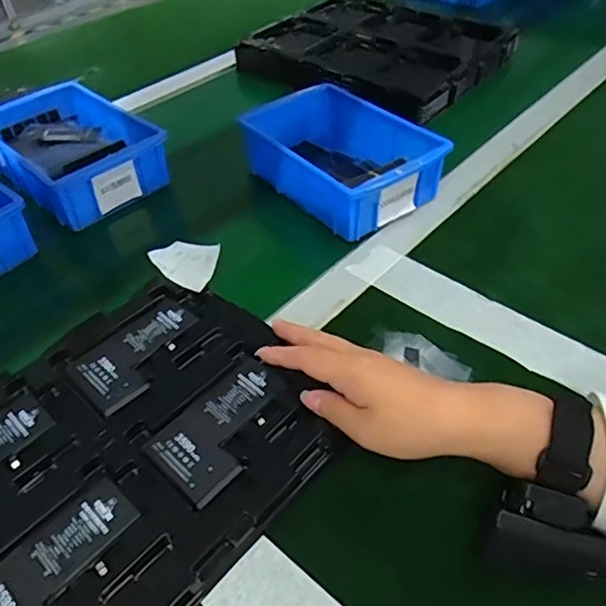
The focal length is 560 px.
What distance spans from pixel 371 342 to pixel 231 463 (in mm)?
152

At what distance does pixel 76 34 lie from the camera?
916 mm

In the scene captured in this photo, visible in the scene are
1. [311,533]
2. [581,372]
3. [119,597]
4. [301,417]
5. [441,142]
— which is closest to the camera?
[119,597]

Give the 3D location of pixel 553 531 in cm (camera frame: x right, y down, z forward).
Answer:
(13.6, 12.5, 30.7)

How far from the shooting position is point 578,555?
30.7 cm

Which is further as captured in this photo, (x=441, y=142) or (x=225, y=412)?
(x=441, y=142)

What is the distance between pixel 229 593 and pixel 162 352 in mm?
177

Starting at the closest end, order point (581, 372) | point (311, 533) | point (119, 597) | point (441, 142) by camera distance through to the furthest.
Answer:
point (119, 597) → point (311, 533) → point (581, 372) → point (441, 142)

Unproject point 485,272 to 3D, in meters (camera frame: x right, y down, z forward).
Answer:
(0.171, -0.029, 0.524)

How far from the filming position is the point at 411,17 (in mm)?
927

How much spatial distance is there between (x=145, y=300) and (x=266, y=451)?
17.8 centimetres

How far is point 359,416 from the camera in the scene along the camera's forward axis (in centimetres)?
34.2

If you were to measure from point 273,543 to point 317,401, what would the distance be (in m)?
0.091

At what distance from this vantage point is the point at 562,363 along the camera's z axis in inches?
17.28

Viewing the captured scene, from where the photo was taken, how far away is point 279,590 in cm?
32.3

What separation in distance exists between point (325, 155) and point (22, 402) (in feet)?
1.325

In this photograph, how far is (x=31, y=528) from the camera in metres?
0.333

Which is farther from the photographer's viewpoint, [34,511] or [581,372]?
[581,372]

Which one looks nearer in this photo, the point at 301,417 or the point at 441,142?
the point at 301,417

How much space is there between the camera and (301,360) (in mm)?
373

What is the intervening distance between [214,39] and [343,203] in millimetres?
921

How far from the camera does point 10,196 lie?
1.665ft

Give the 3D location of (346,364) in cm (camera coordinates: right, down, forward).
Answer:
(2.8, 3.9, 35.3)
